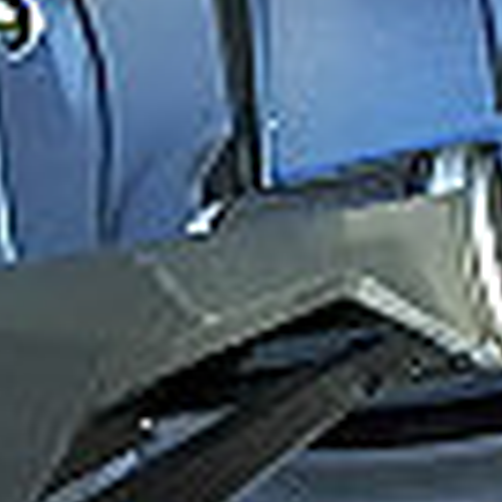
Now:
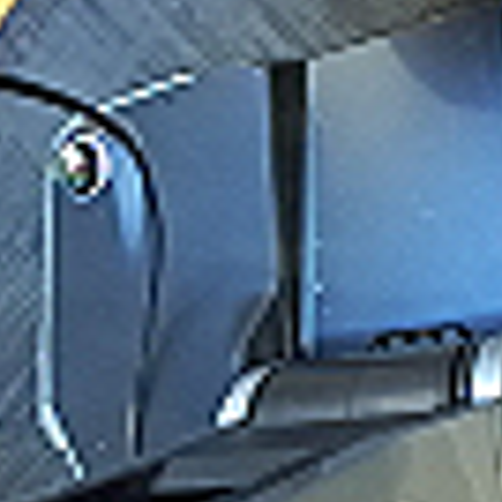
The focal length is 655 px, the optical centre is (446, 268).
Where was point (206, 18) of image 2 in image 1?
out of view
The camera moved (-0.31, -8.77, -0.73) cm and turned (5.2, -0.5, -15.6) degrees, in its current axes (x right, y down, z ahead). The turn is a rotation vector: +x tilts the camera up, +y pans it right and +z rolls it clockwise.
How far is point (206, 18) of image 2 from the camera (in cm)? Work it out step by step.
In image 1: out of view, so can't triangulate
Depth by eye ≈ 83.7 cm
